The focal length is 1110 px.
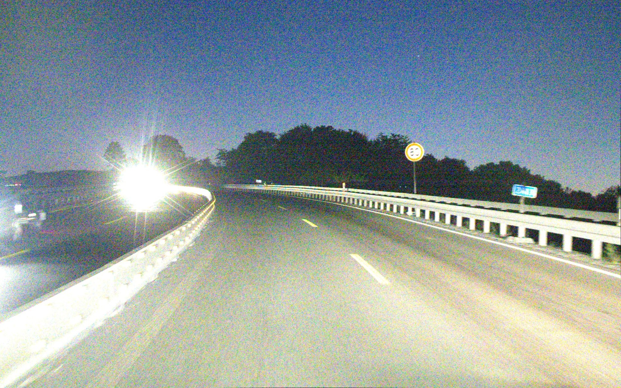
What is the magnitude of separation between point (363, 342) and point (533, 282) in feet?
21.5

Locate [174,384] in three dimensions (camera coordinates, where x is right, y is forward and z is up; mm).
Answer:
(-987, 8142, -1418)

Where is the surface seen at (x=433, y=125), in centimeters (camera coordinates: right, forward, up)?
(510, 4509, 260)

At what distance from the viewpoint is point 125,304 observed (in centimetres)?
1221

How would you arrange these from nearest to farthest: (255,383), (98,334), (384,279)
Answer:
1. (255,383)
2. (98,334)
3. (384,279)

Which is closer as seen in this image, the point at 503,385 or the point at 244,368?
the point at 503,385

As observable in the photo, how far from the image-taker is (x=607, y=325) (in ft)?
37.4

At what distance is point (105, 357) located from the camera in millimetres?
9243

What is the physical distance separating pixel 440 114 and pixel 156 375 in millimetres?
37387

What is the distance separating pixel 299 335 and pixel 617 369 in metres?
3.04

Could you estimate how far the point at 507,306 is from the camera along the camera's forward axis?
1306 cm

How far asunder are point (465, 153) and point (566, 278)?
28.6 m

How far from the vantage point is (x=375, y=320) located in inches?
466

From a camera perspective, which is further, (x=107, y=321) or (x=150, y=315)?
(x=150, y=315)

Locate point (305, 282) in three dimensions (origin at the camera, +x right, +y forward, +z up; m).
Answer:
(-0.04, 15.66, -1.30)

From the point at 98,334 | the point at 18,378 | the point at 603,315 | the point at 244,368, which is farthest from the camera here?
the point at 603,315

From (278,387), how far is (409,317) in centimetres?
416

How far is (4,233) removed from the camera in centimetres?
2242

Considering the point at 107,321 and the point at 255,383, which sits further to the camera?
the point at 107,321

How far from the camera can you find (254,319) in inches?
463

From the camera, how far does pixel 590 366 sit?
8.94 meters

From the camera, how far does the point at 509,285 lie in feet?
51.0

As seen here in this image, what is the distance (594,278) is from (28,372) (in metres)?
10.8
